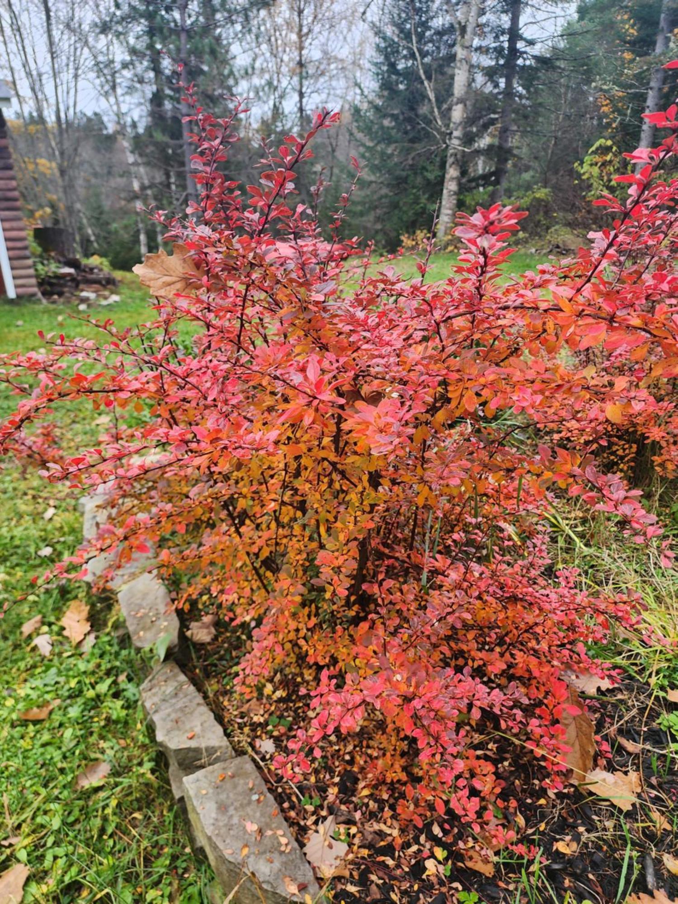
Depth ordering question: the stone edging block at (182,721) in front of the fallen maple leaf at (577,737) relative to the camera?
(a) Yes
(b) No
(b) No
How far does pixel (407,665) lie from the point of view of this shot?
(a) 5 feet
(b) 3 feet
(b) 3 feet
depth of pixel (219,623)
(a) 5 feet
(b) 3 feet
(a) 5 feet
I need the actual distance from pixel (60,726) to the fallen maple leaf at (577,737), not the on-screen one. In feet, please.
4 feet.
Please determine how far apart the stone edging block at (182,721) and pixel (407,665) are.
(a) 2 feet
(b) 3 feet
(a) 2 feet
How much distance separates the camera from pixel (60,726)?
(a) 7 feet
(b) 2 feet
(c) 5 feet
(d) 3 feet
(c) 5 feet
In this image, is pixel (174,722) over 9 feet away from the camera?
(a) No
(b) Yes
(a) No
